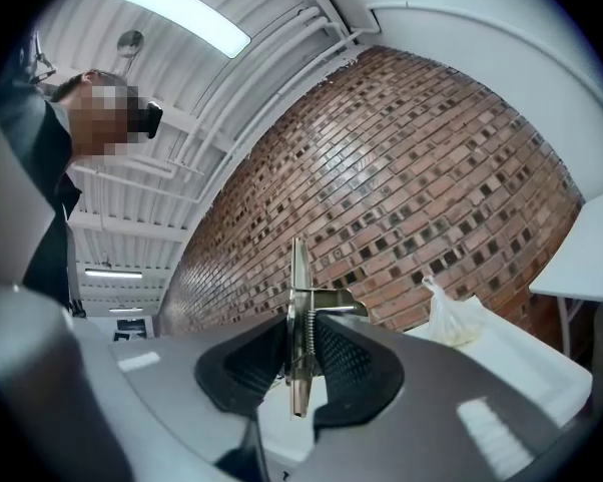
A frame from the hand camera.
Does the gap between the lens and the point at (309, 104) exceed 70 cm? yes
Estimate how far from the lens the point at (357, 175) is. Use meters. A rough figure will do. ~0.66 m
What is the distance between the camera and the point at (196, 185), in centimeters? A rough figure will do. ~168 cm
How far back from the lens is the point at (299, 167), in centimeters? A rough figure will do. ~87 cm
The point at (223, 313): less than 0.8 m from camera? no
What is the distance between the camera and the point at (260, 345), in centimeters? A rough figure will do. ~8 cm
